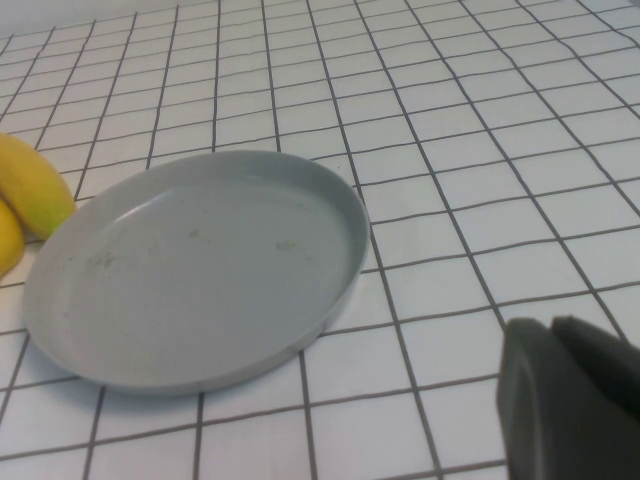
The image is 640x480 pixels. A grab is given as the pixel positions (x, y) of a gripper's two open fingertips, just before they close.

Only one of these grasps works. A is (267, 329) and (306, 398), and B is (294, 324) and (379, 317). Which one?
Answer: A

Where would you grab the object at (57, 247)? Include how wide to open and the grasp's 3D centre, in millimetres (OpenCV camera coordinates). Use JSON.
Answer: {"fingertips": [[306, 268], [402, 305]], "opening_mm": 60, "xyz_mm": [18, 18, 318]}

